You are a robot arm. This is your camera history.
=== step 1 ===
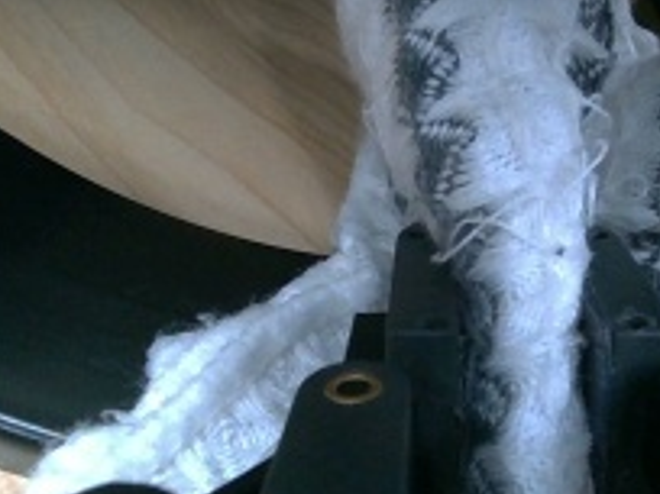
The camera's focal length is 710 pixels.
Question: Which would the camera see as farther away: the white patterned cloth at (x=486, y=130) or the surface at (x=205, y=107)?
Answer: The surface at (x=205, y=107)

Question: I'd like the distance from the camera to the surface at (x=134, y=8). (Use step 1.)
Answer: 15.2 centimeters

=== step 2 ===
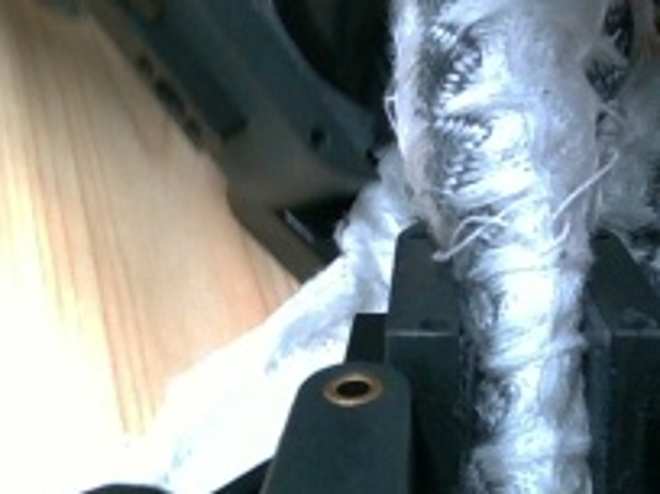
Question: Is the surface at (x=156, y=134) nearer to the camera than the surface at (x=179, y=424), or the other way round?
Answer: The surface at (x=179, y=424)

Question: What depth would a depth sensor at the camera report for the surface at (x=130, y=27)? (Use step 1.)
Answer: 14.9 centimeters

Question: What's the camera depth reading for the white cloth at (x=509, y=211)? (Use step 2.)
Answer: 8.1 centimeters

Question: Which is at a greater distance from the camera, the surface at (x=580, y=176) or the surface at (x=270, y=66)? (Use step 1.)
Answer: The surface at (x=270, y=66)

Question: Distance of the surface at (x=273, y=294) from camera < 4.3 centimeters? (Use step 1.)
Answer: Nope

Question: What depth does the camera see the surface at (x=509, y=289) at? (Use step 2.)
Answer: 8.1 centimeters

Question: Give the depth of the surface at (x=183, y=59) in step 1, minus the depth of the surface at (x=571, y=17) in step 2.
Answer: 6.4 centimeters

